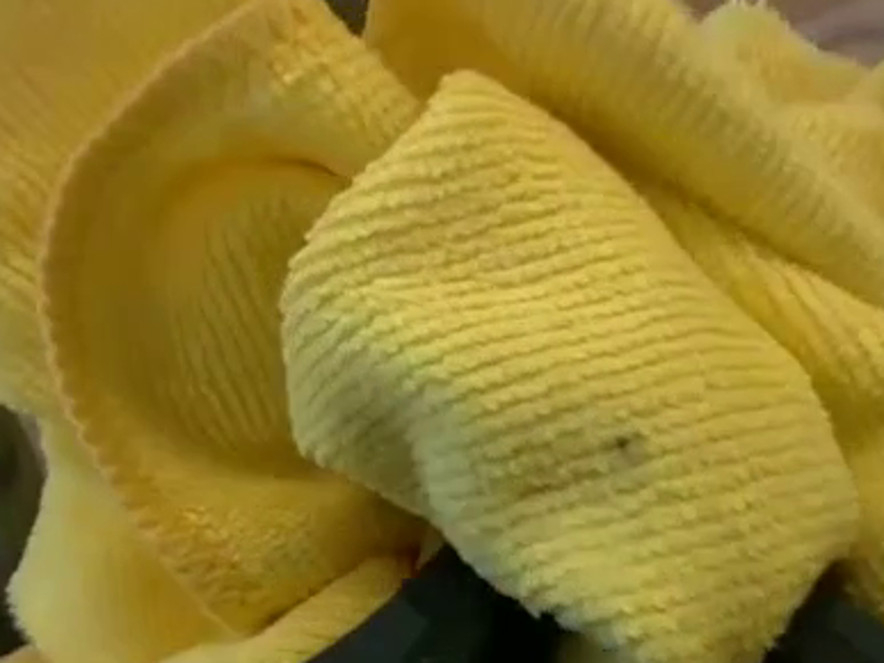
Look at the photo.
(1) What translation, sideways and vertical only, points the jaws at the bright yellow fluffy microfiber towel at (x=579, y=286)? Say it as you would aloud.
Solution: one centimetre to the left, four centimetres up
